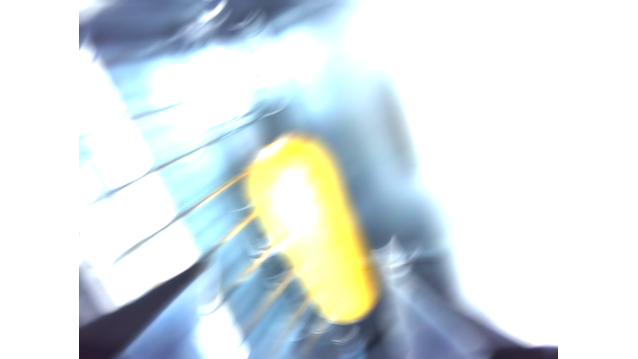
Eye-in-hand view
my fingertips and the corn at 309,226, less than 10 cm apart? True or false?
True
